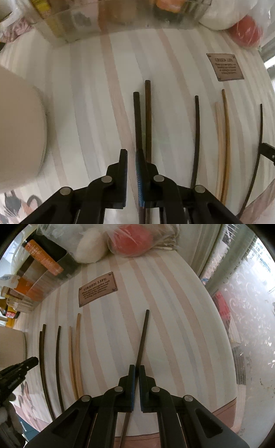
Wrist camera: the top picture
camera depth of the striped tablecloth at (88,100) - 15.4 cm
camera depth of the single dark chopstick at (197,132) - 16.8 cm
camera depth of the point at (218,63) - 19.9 cm
camera depth of the point at (204,143) - 16.9 cm
camera depth of the point at (111,120) - 15.4 cm
camera depth of the point at (183,143) - 16.4 cm
